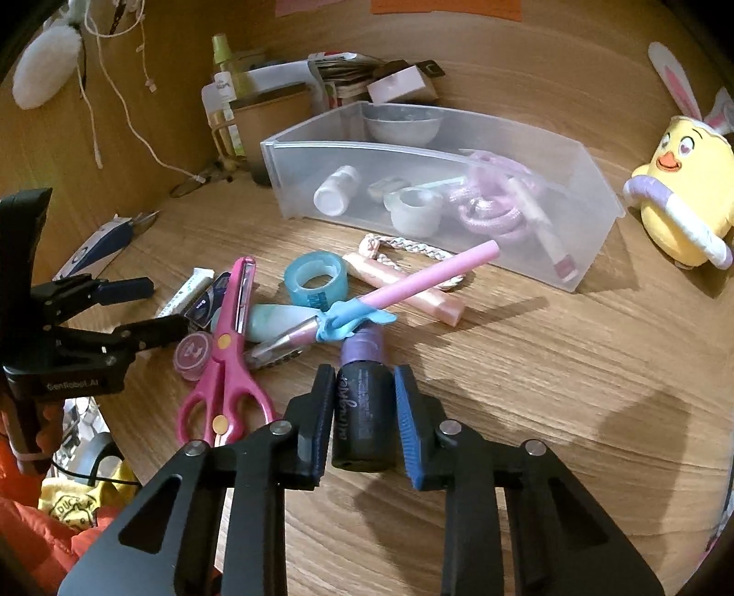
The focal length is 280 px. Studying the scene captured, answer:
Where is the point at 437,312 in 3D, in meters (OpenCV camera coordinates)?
(0.043, 0.004, 0.155)

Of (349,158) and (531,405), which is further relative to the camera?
(349,158)

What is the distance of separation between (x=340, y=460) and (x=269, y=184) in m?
0.302

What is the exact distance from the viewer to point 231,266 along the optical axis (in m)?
0.213

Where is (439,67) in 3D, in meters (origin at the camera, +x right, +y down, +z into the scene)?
(0.103, -0.312, 0.263)

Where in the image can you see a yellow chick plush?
[684, 189]

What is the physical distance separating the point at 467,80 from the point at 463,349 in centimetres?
36.2

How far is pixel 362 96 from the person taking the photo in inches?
11.58

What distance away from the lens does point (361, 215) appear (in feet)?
0.695

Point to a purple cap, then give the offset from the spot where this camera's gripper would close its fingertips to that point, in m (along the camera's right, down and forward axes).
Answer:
(363, 348), offset (0.000, -0.018, -0.006)

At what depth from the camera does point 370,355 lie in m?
0.121

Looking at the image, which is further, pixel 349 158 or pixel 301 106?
pixel 301 106

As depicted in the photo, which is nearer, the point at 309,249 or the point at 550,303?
the point at 550,303

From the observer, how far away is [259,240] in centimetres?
23.3

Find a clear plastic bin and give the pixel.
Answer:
(592, 220)

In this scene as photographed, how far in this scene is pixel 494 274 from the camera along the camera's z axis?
0.180 meters

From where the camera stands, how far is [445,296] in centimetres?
15.4

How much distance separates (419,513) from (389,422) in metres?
0.046

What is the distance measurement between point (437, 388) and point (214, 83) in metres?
0.462

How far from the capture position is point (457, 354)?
0.473 ft
